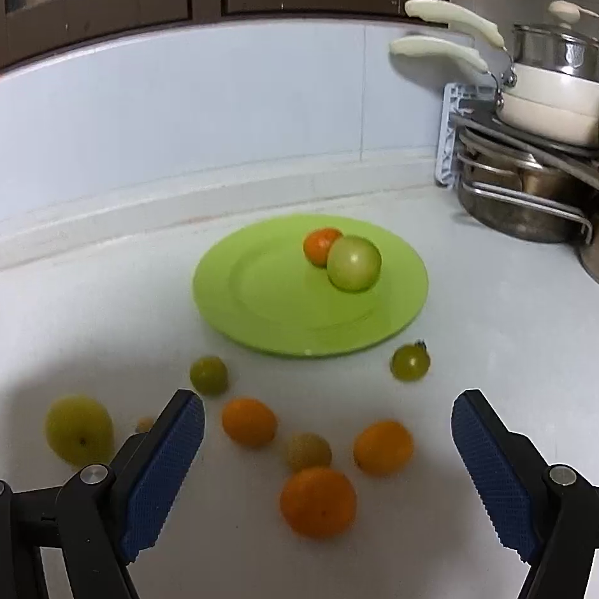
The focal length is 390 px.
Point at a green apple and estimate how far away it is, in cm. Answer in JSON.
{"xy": [79, 426], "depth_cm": 19.8}
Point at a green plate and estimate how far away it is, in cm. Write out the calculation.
Position in the image: (257, 288)
Edges: (192, 285), (427, 285)
Size in the image = 427 − 192 = 235 px
True size ≈ 21.7 cm
Distance from the camera = focal length × true size / size in the image = 390 × 21.7 / 235 = 36.0 cm
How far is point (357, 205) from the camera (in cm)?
53.5
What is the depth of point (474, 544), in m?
0.181
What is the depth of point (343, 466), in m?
0.230
